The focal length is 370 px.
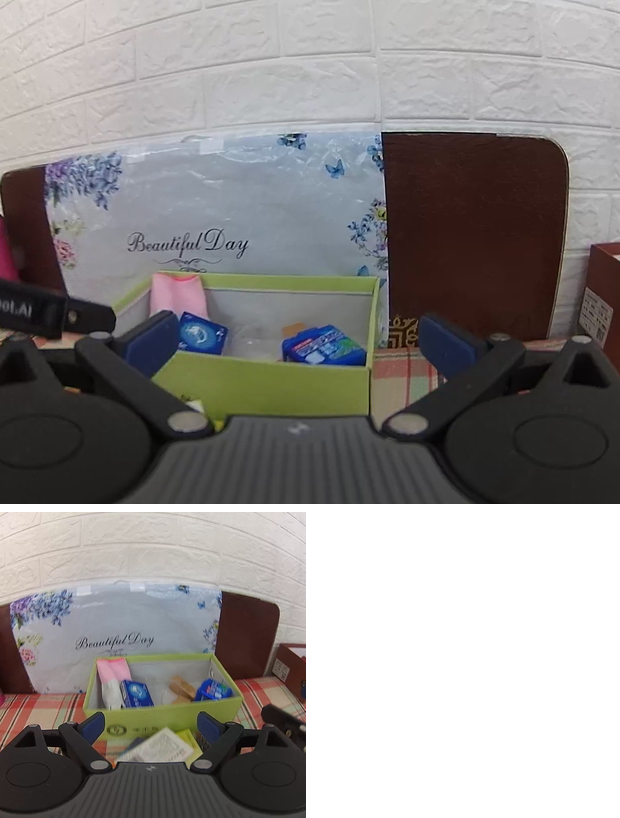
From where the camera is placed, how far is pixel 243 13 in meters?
0.366

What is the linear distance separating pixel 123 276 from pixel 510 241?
497mm

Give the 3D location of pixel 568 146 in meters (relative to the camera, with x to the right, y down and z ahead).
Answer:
(0.303, -0.115, 0.349)

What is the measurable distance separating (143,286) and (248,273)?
0.439ft

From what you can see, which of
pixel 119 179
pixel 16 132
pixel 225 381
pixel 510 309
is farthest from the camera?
pixel 16 132

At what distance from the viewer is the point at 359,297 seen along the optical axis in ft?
1.355

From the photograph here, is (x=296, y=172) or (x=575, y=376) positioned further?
(x=296, y=172)

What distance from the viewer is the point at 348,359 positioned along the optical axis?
0.293 m

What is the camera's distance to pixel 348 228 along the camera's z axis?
0.401 meters

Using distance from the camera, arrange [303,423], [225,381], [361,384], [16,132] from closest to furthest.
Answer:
1. [303,423]
2. [361,384]
3. [225,381]
4. [16,132]

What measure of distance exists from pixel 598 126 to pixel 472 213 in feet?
0.678

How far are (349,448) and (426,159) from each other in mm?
356

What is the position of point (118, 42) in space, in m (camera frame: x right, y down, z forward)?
(-0.258, -0.279, 0.400)

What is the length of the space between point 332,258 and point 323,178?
0.089 meters

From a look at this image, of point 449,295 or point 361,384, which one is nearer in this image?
point 361,384

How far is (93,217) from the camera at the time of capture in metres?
0.459

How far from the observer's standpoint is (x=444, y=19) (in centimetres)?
33.3

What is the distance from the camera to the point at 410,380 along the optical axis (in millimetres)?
363

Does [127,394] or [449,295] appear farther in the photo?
[449,295]

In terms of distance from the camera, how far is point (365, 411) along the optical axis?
27.6 cm

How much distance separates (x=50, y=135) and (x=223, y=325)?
1.324 ft

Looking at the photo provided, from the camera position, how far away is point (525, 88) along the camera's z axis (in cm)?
34.0

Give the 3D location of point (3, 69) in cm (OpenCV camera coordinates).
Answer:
(-55.2, -31.6, 44.3)
